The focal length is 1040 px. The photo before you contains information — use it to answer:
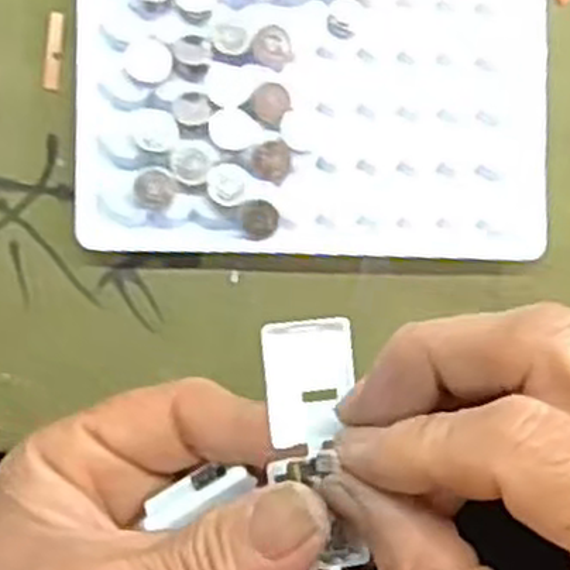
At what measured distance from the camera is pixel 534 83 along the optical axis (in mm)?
302

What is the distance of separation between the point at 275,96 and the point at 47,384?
100 millimetres

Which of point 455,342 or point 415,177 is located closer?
point 455,342

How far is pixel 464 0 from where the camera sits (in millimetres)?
307

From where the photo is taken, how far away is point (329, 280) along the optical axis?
0.300m

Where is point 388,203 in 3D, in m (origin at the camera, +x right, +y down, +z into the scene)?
(0.030, -0.023, 0.301)

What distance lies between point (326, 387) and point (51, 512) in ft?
0.224

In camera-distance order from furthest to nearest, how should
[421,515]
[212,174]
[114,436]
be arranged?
[212,174] → [114,436] → [421,515]

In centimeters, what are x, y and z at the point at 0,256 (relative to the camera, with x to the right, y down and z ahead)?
(-7.6, -0.7, 29.5)

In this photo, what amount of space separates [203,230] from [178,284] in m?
0.017

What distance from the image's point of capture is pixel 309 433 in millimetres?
227

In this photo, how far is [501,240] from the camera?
0.977 ft

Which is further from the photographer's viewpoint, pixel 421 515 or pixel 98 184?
pixel 98 184

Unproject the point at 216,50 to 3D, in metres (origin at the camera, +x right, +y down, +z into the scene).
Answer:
(-0.018, -0.064, 0.296)

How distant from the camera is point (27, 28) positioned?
0.985 feet

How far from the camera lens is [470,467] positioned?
186 millimetres

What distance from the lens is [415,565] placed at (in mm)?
204

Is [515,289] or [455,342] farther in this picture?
[515,289]

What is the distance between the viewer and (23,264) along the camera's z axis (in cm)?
29.6

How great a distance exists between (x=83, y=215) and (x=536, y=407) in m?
0.151

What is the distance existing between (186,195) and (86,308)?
42 millimetres

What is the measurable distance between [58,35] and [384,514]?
168 mm

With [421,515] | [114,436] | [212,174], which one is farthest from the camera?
[212,174]
